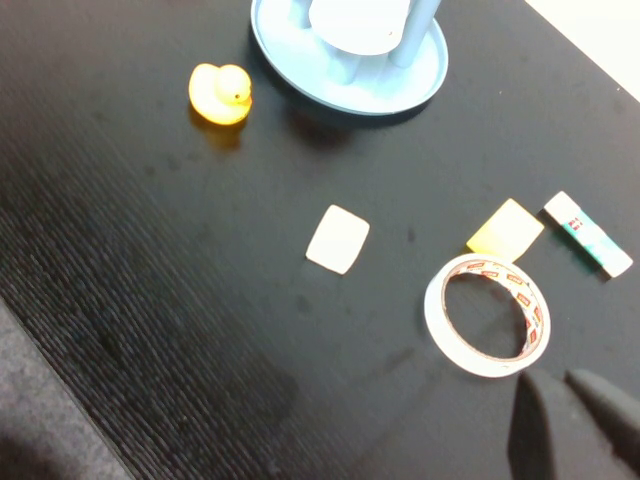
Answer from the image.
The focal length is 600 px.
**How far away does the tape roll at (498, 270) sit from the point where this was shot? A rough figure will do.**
The camera is 50 centimetres from the tape roll at (498, 270).

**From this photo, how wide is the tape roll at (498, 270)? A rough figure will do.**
My estimate is 10 centimetres.

